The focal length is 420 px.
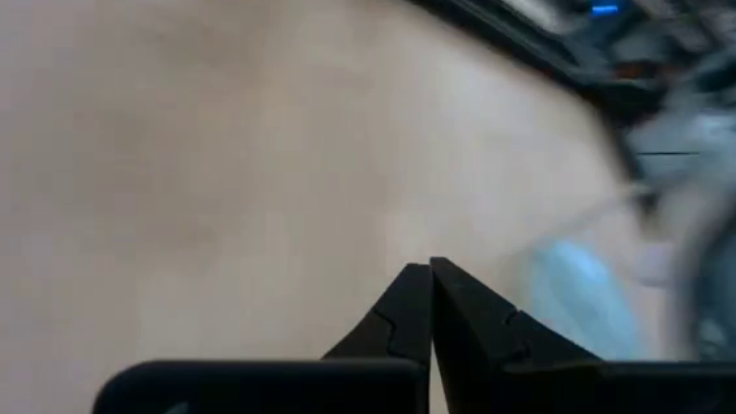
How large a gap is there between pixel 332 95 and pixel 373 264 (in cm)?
9.5

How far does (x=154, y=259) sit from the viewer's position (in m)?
0.140

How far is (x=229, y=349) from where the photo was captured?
0.452 ft

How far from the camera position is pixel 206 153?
169 mm

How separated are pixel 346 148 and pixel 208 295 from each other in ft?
0.326

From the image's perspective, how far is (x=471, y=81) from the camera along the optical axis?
317 millimetres

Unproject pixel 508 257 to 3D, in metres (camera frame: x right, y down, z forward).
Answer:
(0.079, 0.029, 0.235)

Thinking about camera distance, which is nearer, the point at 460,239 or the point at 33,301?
the point at 33,301

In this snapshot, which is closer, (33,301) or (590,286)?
(33,301)

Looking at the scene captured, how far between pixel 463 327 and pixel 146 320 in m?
0.102

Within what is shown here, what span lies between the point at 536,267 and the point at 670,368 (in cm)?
20.7

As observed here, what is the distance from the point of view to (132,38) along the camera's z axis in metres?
0.177

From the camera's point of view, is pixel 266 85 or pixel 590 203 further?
pixel 590 203

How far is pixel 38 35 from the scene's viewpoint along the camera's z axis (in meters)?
0.156

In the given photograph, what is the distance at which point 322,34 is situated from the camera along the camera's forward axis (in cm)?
24.7

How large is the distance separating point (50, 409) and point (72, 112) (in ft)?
0.309

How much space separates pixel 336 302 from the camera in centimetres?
16.6

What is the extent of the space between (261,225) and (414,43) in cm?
19.6

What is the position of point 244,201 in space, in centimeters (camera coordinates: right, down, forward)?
(-4.8, -0.2, 16.7)

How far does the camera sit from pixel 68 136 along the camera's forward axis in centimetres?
14.4

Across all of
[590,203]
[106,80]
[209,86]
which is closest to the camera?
[106,80]

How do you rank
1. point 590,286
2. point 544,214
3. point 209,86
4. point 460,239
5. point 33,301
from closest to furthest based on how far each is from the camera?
1. point 33,301
2. point 209,86
3. point 460,239
4. point 590,286
5. point 544,214

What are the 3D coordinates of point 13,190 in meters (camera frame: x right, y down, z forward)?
(-0.104, -0.005, 0.129)
